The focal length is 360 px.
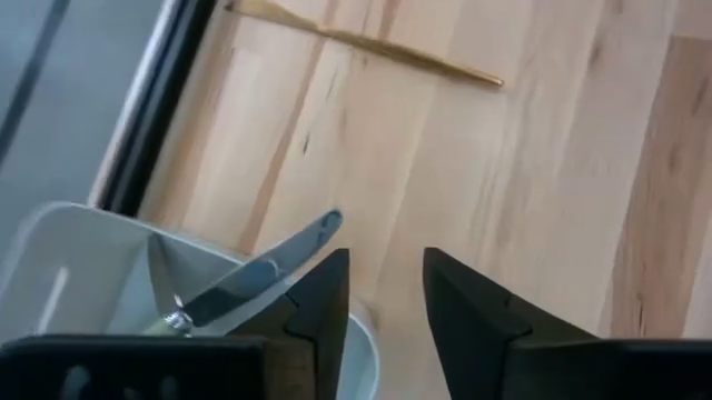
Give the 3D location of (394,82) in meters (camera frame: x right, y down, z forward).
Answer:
(0.025, -0.084, 0.251)

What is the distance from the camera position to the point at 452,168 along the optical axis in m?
0.239

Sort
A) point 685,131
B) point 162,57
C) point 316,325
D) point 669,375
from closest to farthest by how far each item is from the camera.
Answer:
point 669,375 → point 316,325 → point 685,131 → point 162,57

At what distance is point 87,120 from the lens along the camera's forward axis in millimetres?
274

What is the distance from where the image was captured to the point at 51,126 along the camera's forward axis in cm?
28.0

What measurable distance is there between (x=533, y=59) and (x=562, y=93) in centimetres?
3.0

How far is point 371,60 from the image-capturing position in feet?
0.838

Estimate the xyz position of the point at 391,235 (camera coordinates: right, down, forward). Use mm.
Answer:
(21, 21, 238)

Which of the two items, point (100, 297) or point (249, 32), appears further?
point (249, 32)

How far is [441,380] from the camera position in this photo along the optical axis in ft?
0.730

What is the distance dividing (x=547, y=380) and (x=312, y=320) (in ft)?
0.123

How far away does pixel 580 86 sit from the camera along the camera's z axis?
0.234 metres

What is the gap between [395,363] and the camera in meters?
0.227

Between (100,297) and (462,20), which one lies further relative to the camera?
(462,20)

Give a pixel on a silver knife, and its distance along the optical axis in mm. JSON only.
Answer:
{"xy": [250, 272], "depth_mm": 195}

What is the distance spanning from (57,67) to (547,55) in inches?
14.61

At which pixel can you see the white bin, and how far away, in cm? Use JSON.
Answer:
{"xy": [79, 277], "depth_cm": 21.2}

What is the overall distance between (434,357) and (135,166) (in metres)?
0.242

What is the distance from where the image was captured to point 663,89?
227 mm
